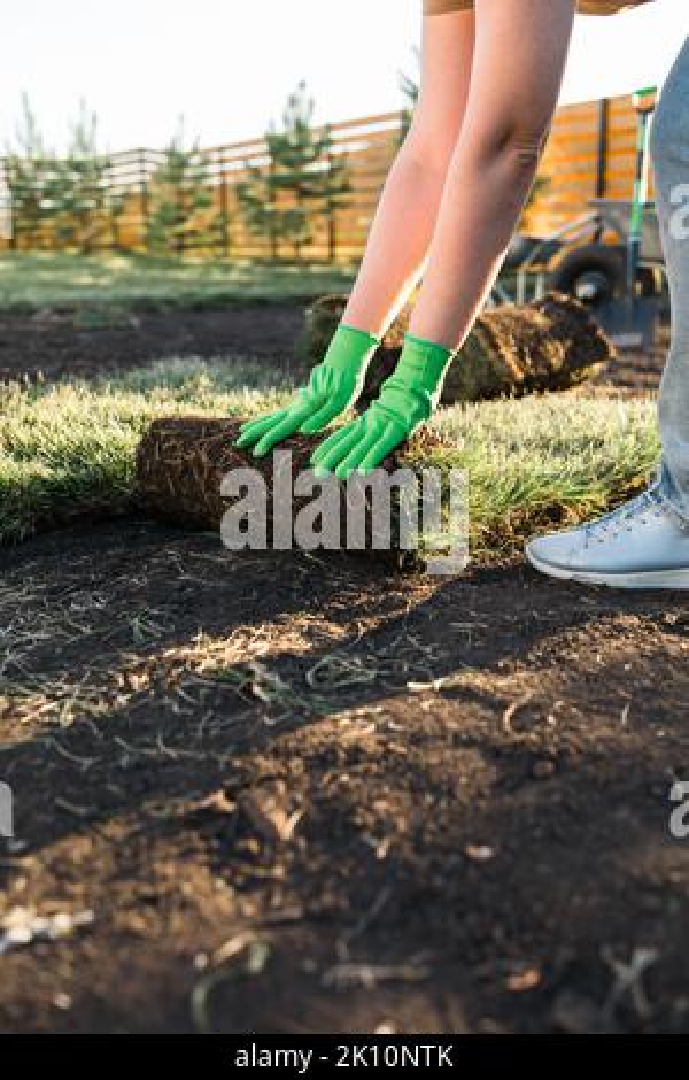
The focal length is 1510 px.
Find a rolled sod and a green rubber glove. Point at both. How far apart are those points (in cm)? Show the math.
Rolled sod: at (214, 456), depth ≈ 207.4 cm
Green rubber glove: at (389, 412), depth ≈ 194.9 cm
Offset in the image plane ≈ 24.1 cm
Depth offset = 207.4 - 194.9 = 12.5 cm
Total distance = √(offset in the image plane² + depth offset²) = √(24.1² + 12.5²) = 27.1 cm
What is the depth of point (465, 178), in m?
1.814
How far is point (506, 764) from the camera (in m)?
1.536
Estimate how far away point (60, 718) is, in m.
1.637
